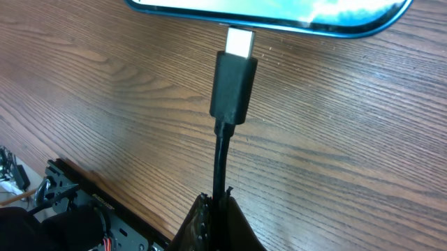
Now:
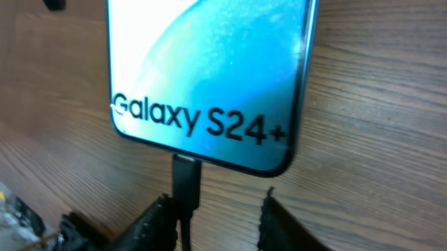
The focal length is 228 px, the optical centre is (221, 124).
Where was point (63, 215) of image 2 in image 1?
[49, 161]
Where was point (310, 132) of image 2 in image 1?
[325, 80]
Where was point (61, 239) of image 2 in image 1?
[48, 184]
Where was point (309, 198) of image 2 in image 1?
[315, 149]
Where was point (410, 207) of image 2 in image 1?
[420, 160]
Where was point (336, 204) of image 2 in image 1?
[343, 156]
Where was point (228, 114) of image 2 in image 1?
moved
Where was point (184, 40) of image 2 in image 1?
out of view
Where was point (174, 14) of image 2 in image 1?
out of view
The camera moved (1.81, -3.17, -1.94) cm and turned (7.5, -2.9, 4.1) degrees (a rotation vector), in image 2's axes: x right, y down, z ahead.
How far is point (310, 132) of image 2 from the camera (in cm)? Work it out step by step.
Same point in image 1: (325, 80)
Lens distortion: small
With the camera's turn undone = (325, 80) rotated by (-7.5, 2.9, -4.1) degrees = (335, 102)
Parallax in y = 102 − 132 = -30 px
Pixels from centre = 102 − 124 = -22 px
Depth = (focal length × move down − pixels from centre × move ahead) ÷ parallax = (228 × (-3.17) − (-22) × (-1.94)) ÷ (-30) = (-722.76 − 42.68) ÷ (-30) = -765.44 ÷ (-30) = 25.5 cm
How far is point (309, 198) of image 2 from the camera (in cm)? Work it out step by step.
Same point in image 1: (315, 149)
Lens distortion: small
With the camera's turn undone = (315, 149) rotated by (-7.5, 2.9, -4.1) degrees = (334, 173)
Parallax in x = 334 − 309 = 25 px
Pixels from centre = 334 − 221 = 113 px
Depth = (focal length × move right − pixels from centre × move ahead) ÷ parallax = (228 × 1.81 − 113 × (-1.94)) ÷ 25 = (412.68 − (-219.22)) ÷ 25 = 631.9 ÷ 25 = 25.3 cm
